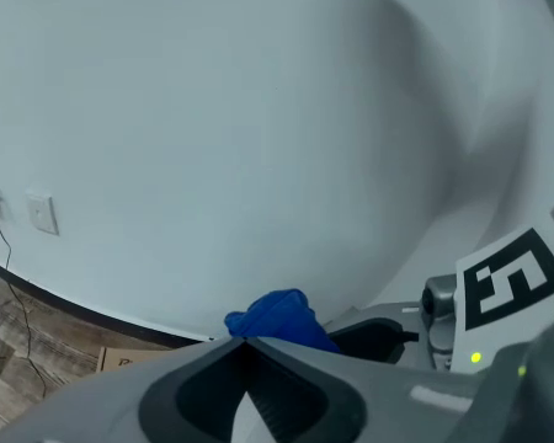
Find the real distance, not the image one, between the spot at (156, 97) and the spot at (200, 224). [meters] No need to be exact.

My estimate is 0.21 m.

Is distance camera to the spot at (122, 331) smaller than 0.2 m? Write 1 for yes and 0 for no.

0

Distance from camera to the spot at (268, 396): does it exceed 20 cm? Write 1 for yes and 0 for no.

0

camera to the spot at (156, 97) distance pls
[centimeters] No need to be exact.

About 21 cm from the camera.

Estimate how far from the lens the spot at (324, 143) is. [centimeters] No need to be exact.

Around 28 cm.

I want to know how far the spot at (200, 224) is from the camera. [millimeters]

That's 300 mm.

